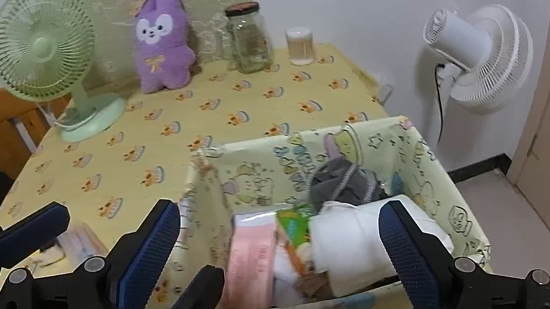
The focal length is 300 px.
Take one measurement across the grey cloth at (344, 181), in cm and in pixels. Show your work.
Physical size ≈ 5.7 cm
Edges: (309, 188), (374, 176)
Size in the image = √((374 − 309)² + (188 − 176)²) = 66 px
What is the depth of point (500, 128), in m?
0.99
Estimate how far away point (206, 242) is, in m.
0.21
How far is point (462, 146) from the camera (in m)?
1.01
